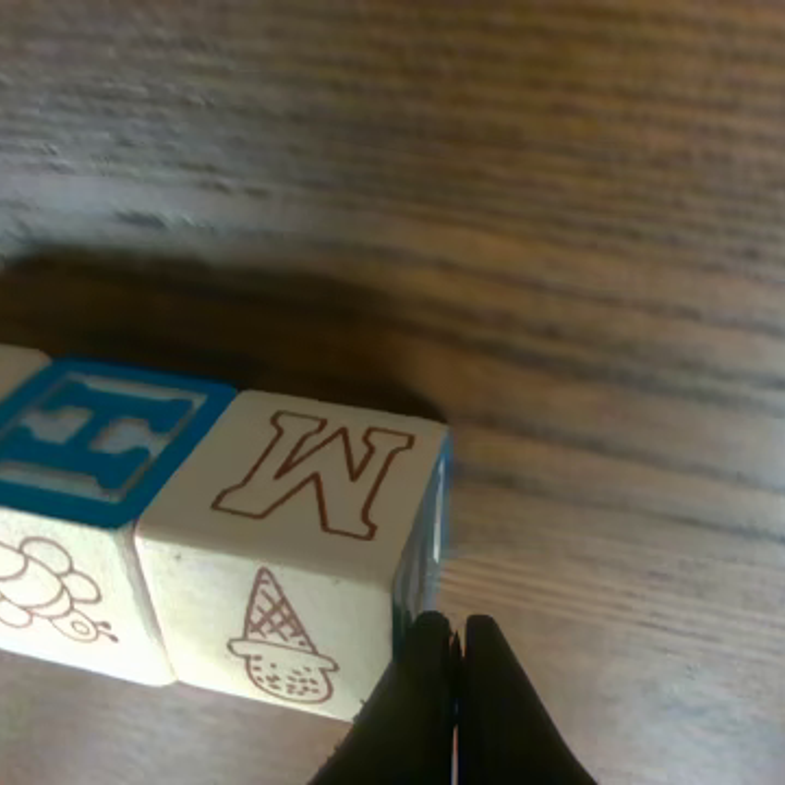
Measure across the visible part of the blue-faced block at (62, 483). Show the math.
Physical span: about 4.1 cm
Edge pixels: (26, 655), (89, 363)
Apparent span = sqrt((89 - 26)^2 + (655 - 363)^2) = 299 px
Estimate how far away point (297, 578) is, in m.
0.077
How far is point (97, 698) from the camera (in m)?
0.166
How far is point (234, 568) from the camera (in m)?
0.078
